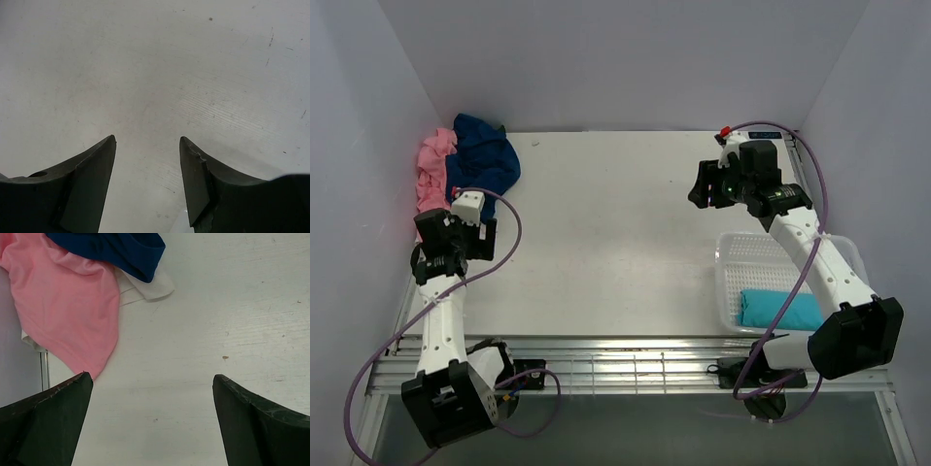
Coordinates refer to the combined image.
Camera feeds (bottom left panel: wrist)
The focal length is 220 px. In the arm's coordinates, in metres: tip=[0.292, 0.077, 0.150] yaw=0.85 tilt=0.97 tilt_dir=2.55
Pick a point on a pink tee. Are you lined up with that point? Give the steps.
Pink tee: at (67, 301)
Spot straight below the gripper: (177, 375)
Gap right in the image ~ -0.149 m
Gap up in the image ~ 0.102 m
Image right, in the arm's axes = (cos(yaw), sin(yaw)) = (cos(0.85), sin(0.85)) = (0.660, 0.751)
Image up, in the arm's axes = (-sin(yaw), cos(yaw)) = (-0.751, 0.660)
Move = gap right * image right + gap up * image up = -0.149 * (0.660, 0.751) + 0.102 * (-0.751, 0.660) = (-0.175, -0.045) m
Goal = tip + move = (0.292, 0.077) + (-0.175, -0.045) = (0.117, 0.032) m
Length of the move = sqrt((-0.175)**2 + (-0.045)**2) = 0.181 m
Lined up (within 0.02 m)? 0.181 >= 0.02, so no
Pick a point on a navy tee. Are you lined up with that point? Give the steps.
Navy tee: at (104, 238)
Spot straight below the gripper: (177, 375)
Gap right in the image ~ -0.085 m
Gap up in the image ~ 0.170 m
Image right, in the arm's axes = (cos(yaw), sin(yaw)) = (cos(0.85), sin(0.85)) = (0.660, 0.751)
Image up, in the arm's axes = (-sin(yaw), cos(yaw)) = (-0.751, 0.660)
Move = gap right * image right + gap up * image up = -0.085 * (0.660, 0.751) + 0.170 * (-0.751, 0.660) = (-0.184, 0.048) m
Goal = tip + move = (0.292, 0.077) + (-0.184, 0.048) = (0.108, 0.125) m
Length of the move = sqrt((-0.184)**2 + 0.048**2) = 0.190 m
Lined up (within 0.02 m)? 0.190 >= 0.02, so no
